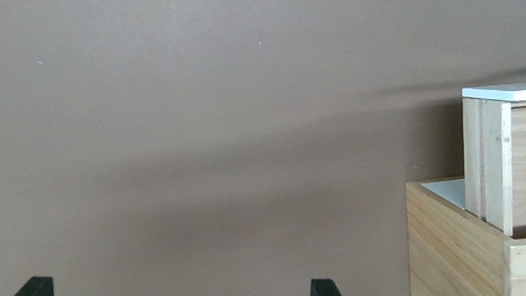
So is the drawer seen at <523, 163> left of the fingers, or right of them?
right
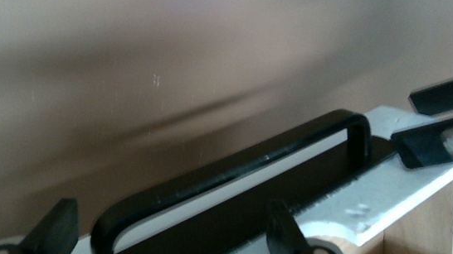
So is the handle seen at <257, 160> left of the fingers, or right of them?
right
